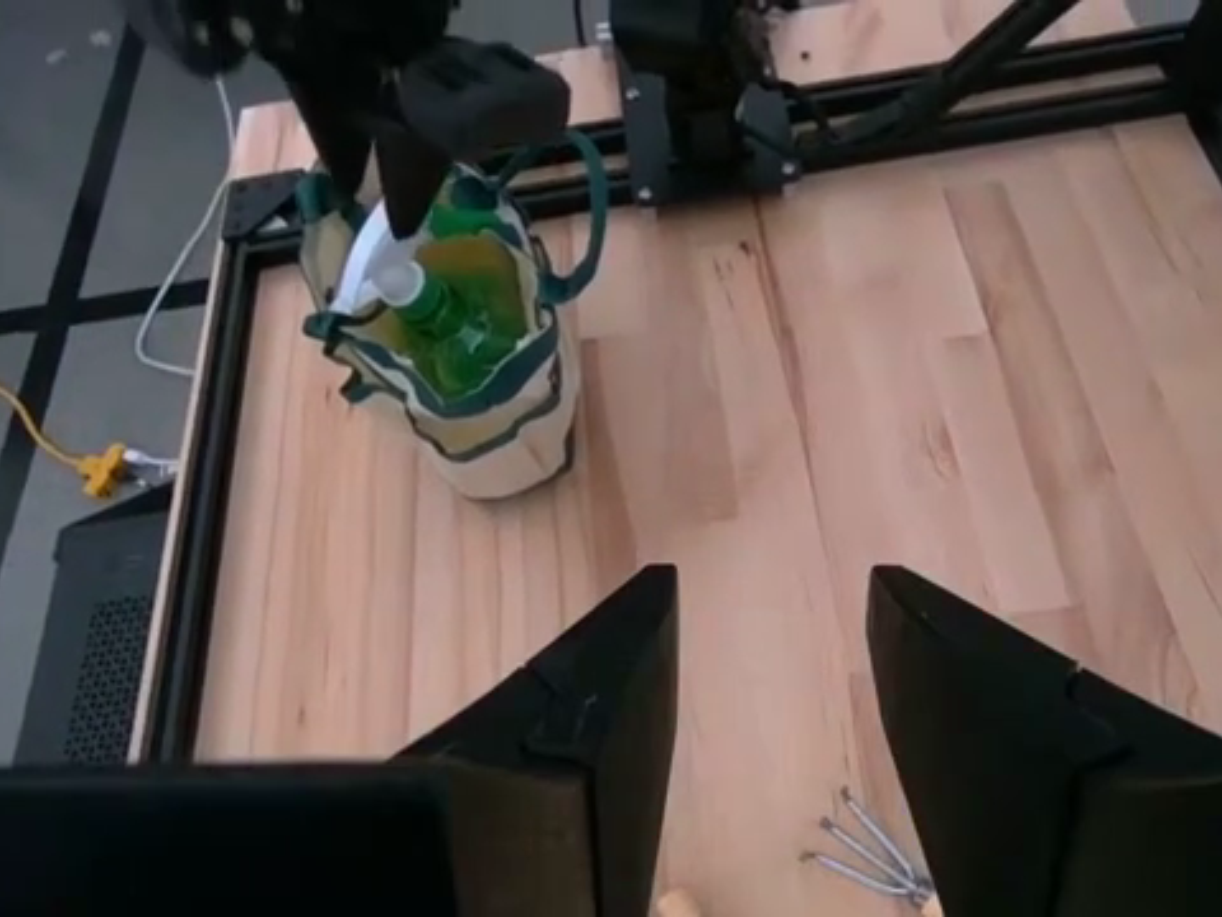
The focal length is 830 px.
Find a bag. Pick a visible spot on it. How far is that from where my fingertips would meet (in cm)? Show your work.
Where the fingertips would meet: pixel (780, 610), depth ≈ 11.0 cm
Bag: pixel (497, 431), depth ≈ 43.2 cm
Ahead = object depth − fingertip depth = 43.2 − 11.0 = 32.2 cm
Right of the fingertips ≈ -11.8 cm
Down from the fingertips ≈ -3.7 cm
Straight-line distance = √(ahead² + right² + down²) = √(32.2² + (-11.8)² + (-3.7)²) = 34.5 cm
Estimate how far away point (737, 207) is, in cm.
62.1
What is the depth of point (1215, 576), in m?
0.47
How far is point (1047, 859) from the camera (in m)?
0.06
